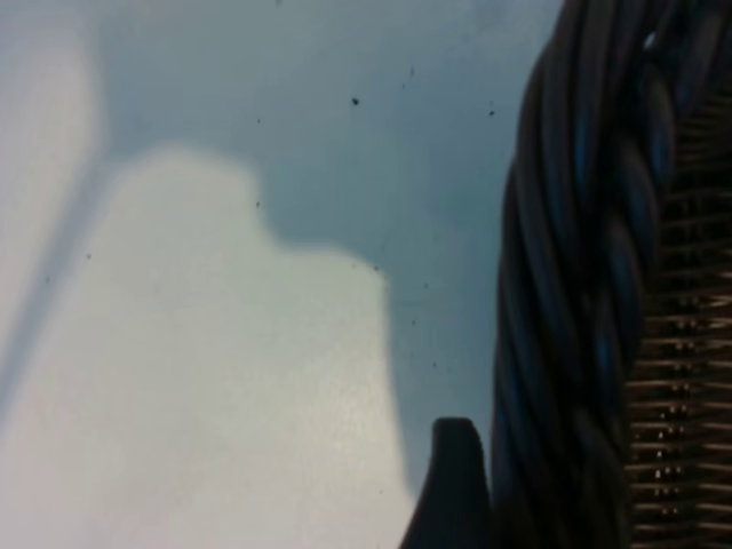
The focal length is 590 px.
<question>what depth is the point at (411,382) at
A rough figure will do.</question>
<answer>approx. 7 inches</answer>
<question>depth from camera for the point at (388,386)
A rough figure will do.</question>
<answer>approx. 7 inches</answer>
<question>I'd like the distance from the camera to the point at (119,112). A rough figure will do.</question>
<answer>approx. 6 inches</answer>
<question>Give the depth of the point at (129,312) relative to the camera. A rough figure will do.</question>
<answer>approx. 7 inches</answer>
<question>How much distance separates the camera from the point at (289,316)? A rough figure will do.</question>
<answer>approx. 7 inches</answer>
<question>Not the pixel distance, the real one: how far is the point at (411,382) from the point at (119,112)? A rough figure will do.</question>
<answer>approx. 4 inches</answer>
<question>I'd like the distance from the camera to the point at (697,400). A rough figure will do.</question>
<answer>approx. 7 inches</answer>
<question>how far is it the point at (129,312) to the point at (289,316)
A rough figure will do.</question>
<answer>approx. 2 inches</answer>
